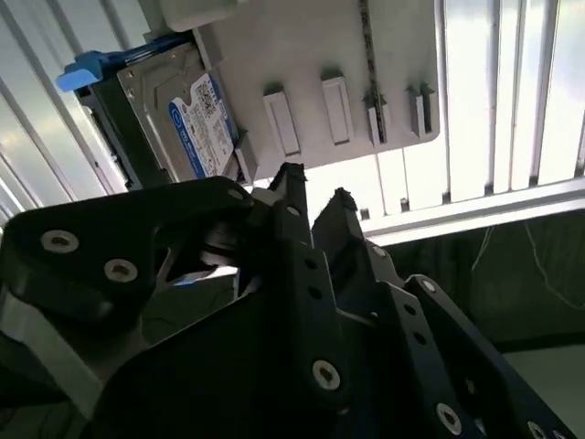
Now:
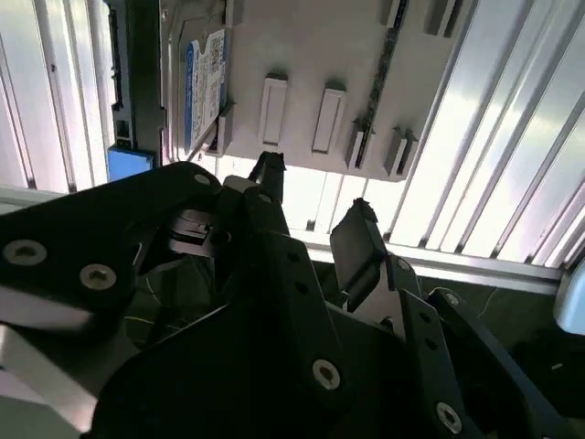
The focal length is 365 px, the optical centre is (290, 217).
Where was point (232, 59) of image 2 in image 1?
[228, 94]
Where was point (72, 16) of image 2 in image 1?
hidden
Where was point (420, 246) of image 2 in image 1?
[487, 194]
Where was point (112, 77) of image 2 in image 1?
[116, 161]
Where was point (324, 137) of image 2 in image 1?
[341, 127]
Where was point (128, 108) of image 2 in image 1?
[137, 181]
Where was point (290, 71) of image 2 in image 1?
[283, 81]
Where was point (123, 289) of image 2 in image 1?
on the gripper
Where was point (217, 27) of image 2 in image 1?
[197, 75]
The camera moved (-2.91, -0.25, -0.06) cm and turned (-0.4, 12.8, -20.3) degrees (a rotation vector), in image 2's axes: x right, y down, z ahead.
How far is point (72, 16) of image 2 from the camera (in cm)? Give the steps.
In image 1: hidden, so can't triangulate
Depth by eye ≈ 27.4 cm
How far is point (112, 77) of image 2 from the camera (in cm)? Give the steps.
In image 1: (116, 161)
Lens distortion: small
With the camera's turn undone = (116, 161) rotated by (0.4, -12.8, 20.3) degrees = (41, 70)
Parallax in x = 41 − 112 = -71 px
Pixels from centre = 41 − 290 = -249 px
Depth = (focal length × move right − pixels from centre × move ahead) ÷ parallax = (365 × (-2.91) − (-249) × (-0.06)) ÷ (-71) = (-1062.15 − 14.94) ÷ (-71) = -1077.09 ÷ (-71) = 15.2 cm
